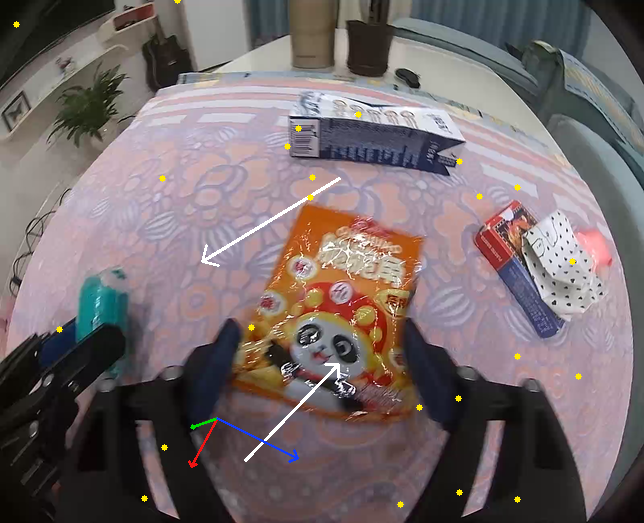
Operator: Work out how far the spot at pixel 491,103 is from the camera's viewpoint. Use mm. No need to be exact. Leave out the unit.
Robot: 295
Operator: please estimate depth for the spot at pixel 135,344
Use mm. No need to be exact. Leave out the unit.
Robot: 109
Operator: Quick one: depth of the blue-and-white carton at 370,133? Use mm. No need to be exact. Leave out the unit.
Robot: 154
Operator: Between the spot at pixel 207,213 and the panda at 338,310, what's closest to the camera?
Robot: panda at 338,310
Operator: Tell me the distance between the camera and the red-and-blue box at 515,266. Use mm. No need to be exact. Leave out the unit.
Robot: 118
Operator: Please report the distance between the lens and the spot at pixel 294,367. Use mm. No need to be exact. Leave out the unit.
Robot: 102
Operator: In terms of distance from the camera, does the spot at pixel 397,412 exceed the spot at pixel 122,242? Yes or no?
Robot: No.
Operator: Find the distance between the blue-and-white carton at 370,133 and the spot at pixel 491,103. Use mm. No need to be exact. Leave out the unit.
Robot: 357
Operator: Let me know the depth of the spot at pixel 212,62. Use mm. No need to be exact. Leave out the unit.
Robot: 1312
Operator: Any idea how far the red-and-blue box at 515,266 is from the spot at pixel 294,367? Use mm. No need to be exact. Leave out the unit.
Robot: 139
